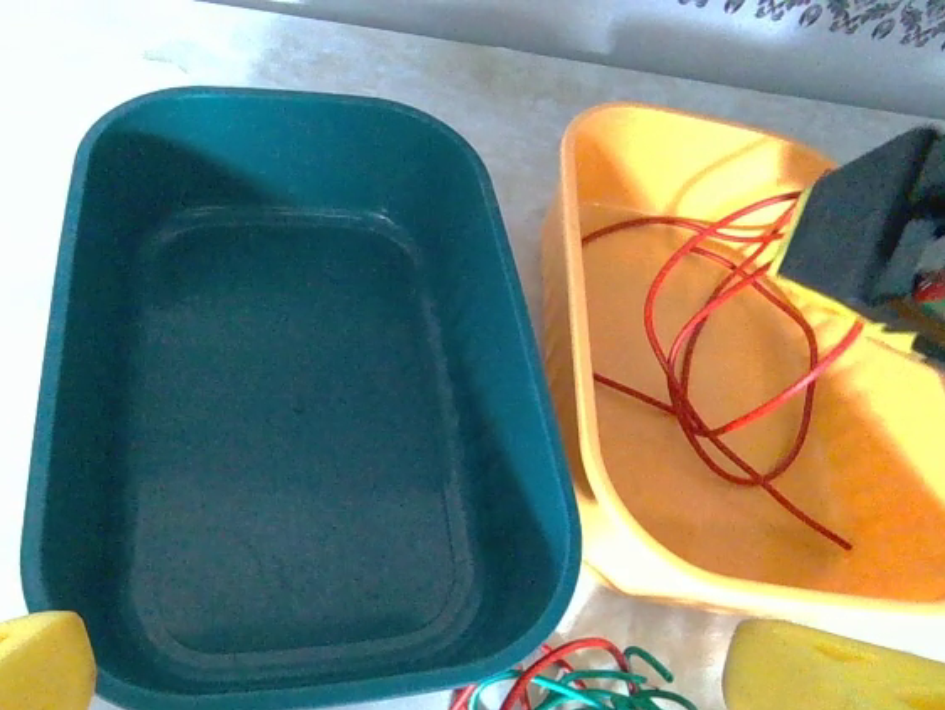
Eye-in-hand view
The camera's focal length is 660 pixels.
To get the orange bin near (x=676, y=534) to the horizontal middle of the wrist-camera image, which way does it need to be moved sideways?
=> left
Considering only width, is the teal bin near (x=303, y=500) narrow enough to pass between fingers opened to 30 centimeters?
=> yes
The orange bin near (x=676, y=534) stays where it is. Does the teal bin near (x=303, y=500) need to be moved left or right to reach it?
=> right
